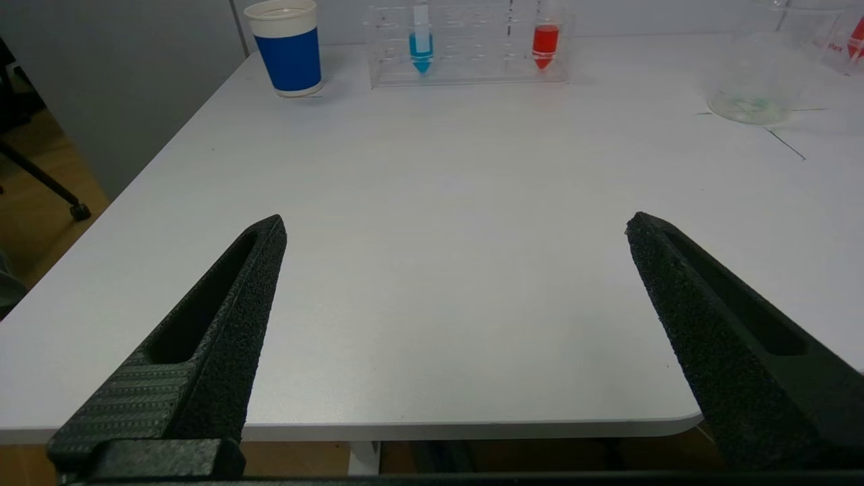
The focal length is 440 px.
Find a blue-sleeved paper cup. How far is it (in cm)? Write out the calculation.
Position in the image: (289, 65)
Opposite edges: (259, 50), (318, 45)
Apparent span = sqrt((318 - 259)^2 + (50 - 45)^2) = 59 px
True span: about 6.5 cm
Distance from the camera = focal length * true span / apparent span = 440 * 6.5 / 59 = 48.5 cm
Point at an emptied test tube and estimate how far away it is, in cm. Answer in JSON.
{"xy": [421, 31], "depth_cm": 52.6}
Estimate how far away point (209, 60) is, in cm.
75.7
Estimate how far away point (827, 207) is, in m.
0.329
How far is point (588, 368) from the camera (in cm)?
23.7
